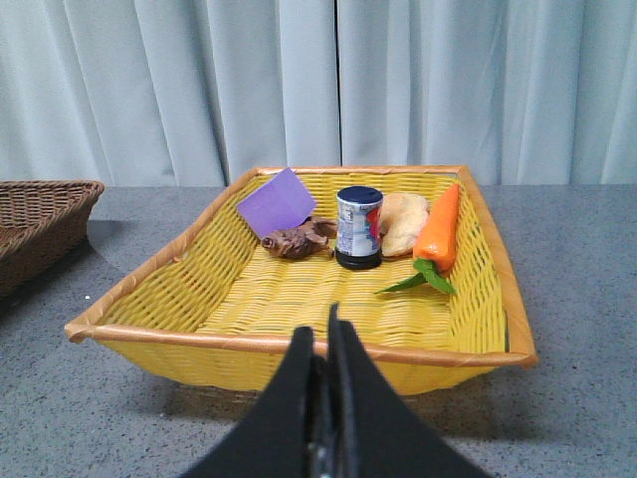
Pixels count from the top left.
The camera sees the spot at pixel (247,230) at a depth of 23 inches.
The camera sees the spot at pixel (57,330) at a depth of 18 inches.
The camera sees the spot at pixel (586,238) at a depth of 23 inches.
